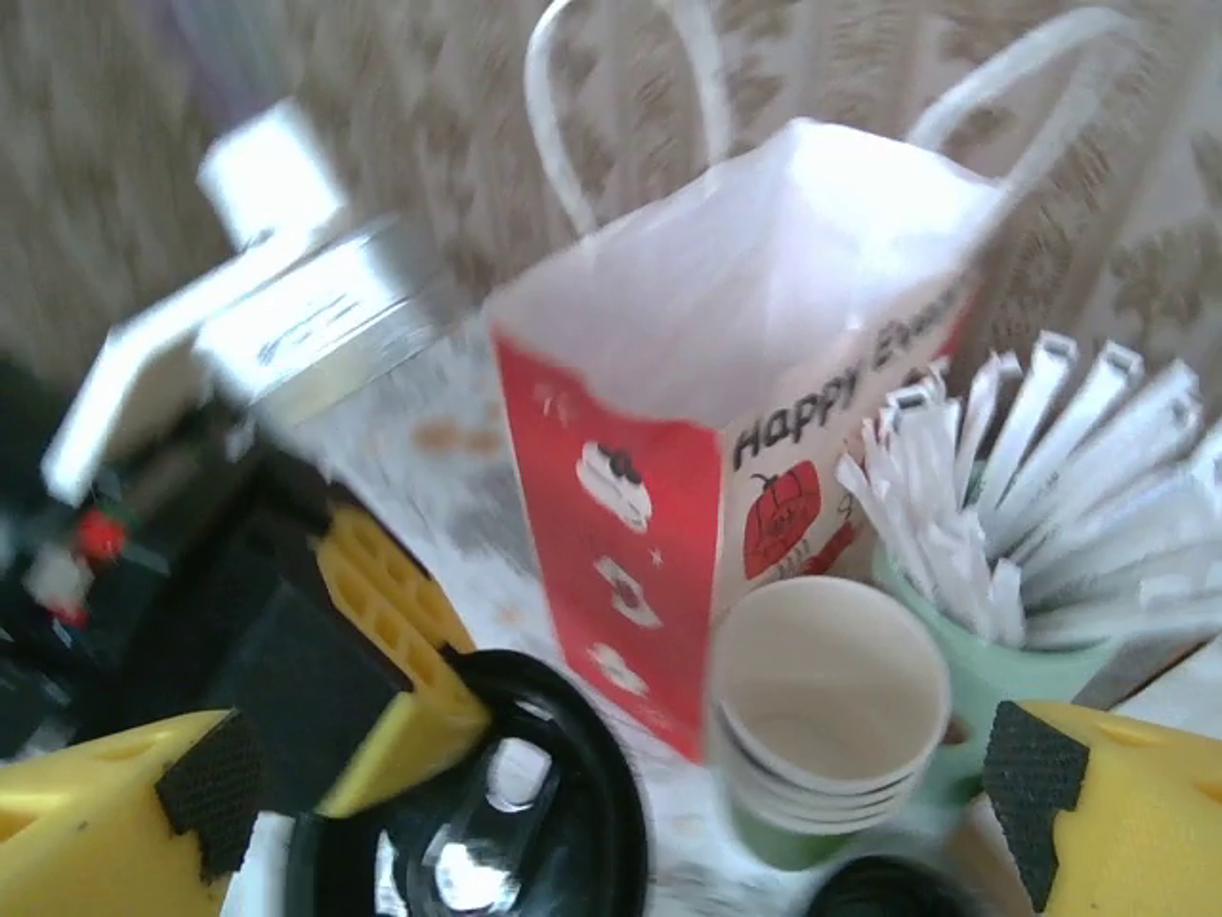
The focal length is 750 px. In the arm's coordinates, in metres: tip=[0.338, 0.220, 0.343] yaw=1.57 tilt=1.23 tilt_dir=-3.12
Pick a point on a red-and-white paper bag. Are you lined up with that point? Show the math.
Red-and-white paper bag: at (726, 440)
Spot straight below the gripper: (642, 915)
Offset right in the picture ≈ 0.031 m
Offset up in the picture ≈ 0.129 m
Picture right, in the arm's axes = (cos(yaw), sin(yaw)) = (cos(1.57), sin(1.57)) = (0.001, 1.000)
Picture up, in the arm's axes = (-sin(yaw), cos(yaw)) = (-1.000, 0.001)
Move = offset right · picture right + offset up · picture up = 0.031 · (0.001, 1.000) + 0.129 · (-1.000, 0.001) = (-0.129, 0.031) m
Goal = tip + move = (0.338, 0.220) + (-0.129, 0.031) = (0.209, 0.251) m
Length of the move = √((-0.129)² + 0.031²) = 0.133 m
Lined up (within 0.02 m)? 0.133 ≥ 0.02, so no
